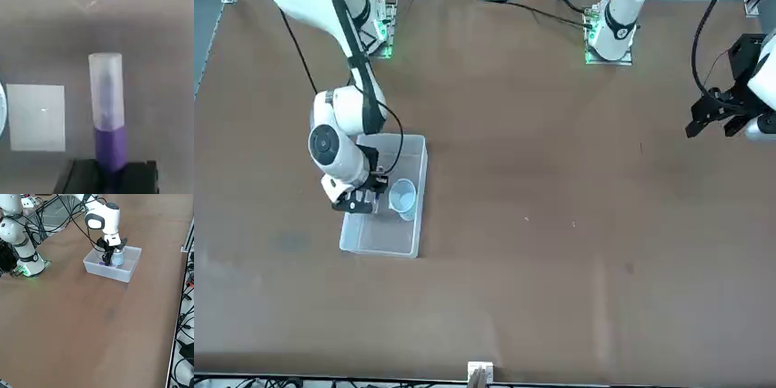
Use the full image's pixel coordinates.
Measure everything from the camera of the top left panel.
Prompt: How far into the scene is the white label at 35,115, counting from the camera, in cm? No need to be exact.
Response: About 20 centimeters.

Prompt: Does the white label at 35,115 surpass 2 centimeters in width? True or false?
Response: True.

